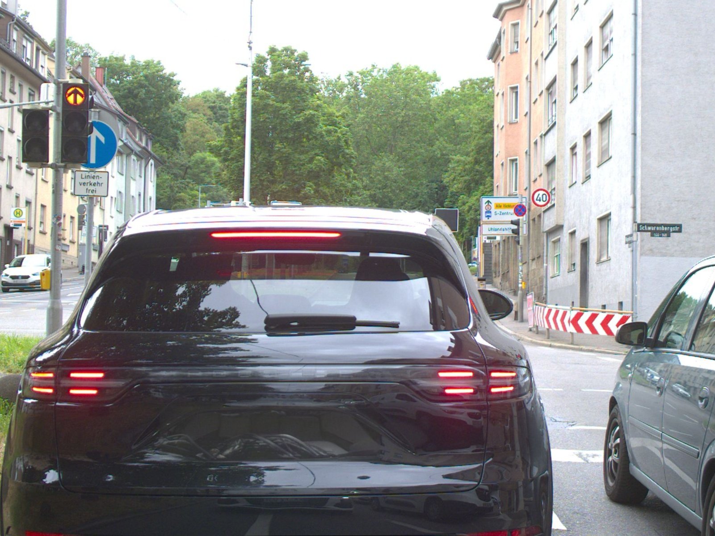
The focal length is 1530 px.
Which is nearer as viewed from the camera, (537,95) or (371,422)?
(371,422)

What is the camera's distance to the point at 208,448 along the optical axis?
16.1ft

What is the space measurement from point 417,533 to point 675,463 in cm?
326

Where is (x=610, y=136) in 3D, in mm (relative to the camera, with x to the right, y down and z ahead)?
(7125, -3695, 43196)

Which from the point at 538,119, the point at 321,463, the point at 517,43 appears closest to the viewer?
the point at 321,463

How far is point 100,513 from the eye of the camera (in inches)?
191

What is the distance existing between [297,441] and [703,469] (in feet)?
9.80

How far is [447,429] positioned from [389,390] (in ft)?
0.77

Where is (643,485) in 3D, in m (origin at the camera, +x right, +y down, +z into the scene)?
(1.68, 1.27, 9.01)

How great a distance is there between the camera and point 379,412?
486cm

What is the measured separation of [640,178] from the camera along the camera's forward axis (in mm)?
38147

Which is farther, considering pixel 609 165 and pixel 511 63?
pixel 511 63

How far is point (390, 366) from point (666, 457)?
3552 millimetres

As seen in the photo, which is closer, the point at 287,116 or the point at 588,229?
the point at 588,229

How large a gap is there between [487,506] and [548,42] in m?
55.7

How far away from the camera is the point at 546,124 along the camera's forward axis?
5979 centimetres

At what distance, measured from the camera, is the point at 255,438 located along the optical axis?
4900mm

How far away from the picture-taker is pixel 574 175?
165 ft

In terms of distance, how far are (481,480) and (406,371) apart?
0.42 m

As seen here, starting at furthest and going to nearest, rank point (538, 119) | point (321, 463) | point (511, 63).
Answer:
point (511, 63)
point (538, 119)
point (321, 463)

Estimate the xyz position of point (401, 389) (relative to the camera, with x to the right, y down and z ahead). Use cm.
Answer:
(14, 39, 491)

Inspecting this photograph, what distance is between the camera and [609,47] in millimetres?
43746

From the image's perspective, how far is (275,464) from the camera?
15.9 ft
